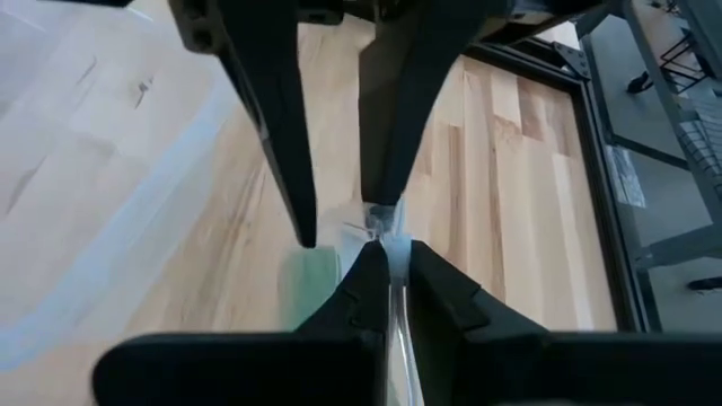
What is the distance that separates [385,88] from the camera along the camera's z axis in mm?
115

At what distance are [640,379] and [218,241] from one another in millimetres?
320

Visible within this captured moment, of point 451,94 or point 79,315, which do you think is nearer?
point 79,315

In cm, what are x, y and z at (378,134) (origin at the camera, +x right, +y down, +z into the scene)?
(0.6, -2.1, 11.7)

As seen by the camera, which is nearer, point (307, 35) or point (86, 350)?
point (86, 350)

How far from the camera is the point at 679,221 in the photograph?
1.784 metres

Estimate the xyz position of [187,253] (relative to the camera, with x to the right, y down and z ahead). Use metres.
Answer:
(-0.144, 0.043, 0.306)

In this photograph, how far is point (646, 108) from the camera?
2.137 m

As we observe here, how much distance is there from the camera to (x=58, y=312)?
263mm

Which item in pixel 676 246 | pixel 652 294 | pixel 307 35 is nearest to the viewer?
pixel 307 35

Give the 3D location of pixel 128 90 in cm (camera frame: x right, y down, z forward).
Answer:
(-22.6, -10.8, 35.3)

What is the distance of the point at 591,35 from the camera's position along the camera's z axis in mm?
2319

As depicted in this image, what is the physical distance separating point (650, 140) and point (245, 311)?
8.056ft

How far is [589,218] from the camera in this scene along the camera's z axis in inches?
18.15

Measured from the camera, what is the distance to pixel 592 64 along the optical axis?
218.1 centimetres

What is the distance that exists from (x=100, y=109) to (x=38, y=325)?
19.1 cm

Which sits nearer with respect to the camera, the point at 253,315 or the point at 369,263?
the point at 369,263

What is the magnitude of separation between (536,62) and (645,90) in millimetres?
2282

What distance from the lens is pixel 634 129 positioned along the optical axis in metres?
2.019

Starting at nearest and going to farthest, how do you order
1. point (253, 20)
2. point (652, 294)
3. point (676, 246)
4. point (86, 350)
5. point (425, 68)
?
point (253, 20), point (425, 68), point (86, 350), point (676, 246), point (652, 294)

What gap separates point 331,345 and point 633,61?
9.899 ft

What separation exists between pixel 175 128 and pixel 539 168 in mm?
430

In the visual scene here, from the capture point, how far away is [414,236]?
1.234 feet
